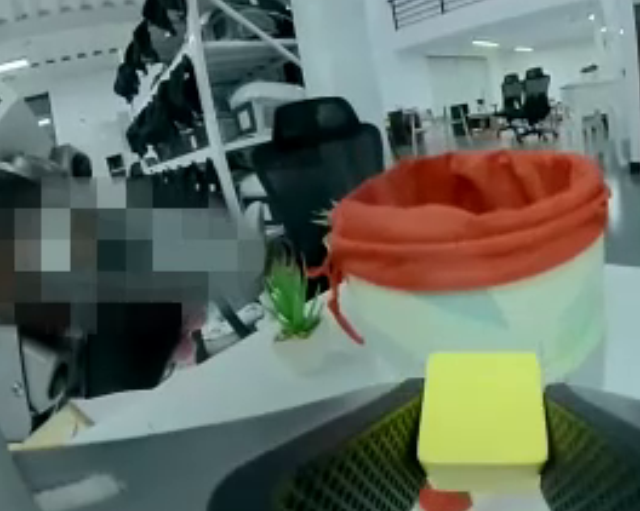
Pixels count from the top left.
Prompt: From where the camera sits, does pixel (425,18) lie nearer than the container at (466,245)?
Response: No

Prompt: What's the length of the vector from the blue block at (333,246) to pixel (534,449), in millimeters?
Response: I don't see the blue block anywhere in the frame.

Prompt: what depth is pixel (185,325) at
Use millimeters.
Response: Roughly 200mm.

